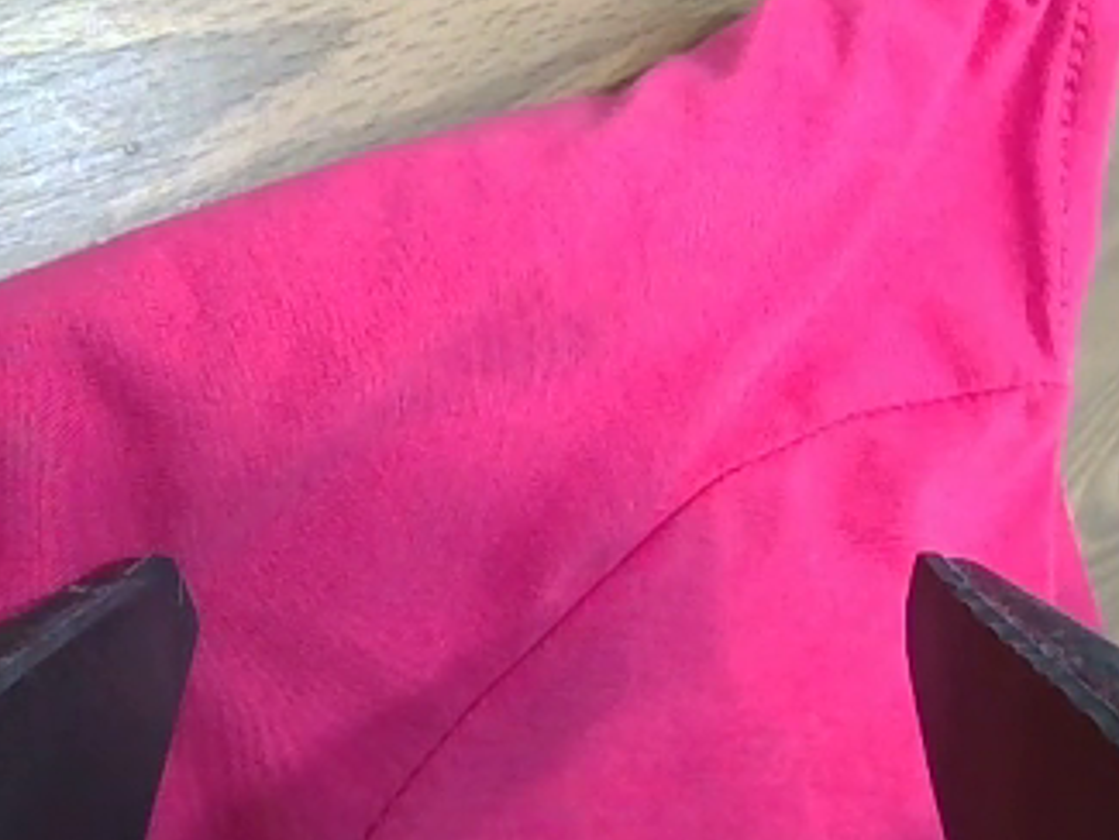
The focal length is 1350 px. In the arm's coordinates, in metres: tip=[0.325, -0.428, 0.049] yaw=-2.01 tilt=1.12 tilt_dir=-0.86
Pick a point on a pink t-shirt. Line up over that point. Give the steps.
Pink t-shirt: at (552, 435)
Going straight down, the gripper lands at: (418, 581)
Error right in the image ≈ 0.019 m
Error up in the image ≈ 0.019 m
Image right, in the arm's axes = (cos(yaw), sin(yaw)) = (cos(-2.01), sin(-2.01)) = (-0.425, -0.905)
Image up, in the arm's axes = (-sin(yaw), cos(yaw)) = (0.905, -0.425)
Move = error right · image right + error up · image up = 0.019 · (-0.425, -0.905) + 0.019 · (0.905, -0.425) = (0.009, -0.025) m
New position = tip + move = (0.325, -0.428) + (0.009, -0.025) = (0.334, -0.453) m
Length of the move = √(0.009² + (-0.025)²) = 0.027 m
Lined up before moving (within 0.02 m)? 0.027 ≥ 0.02, so no
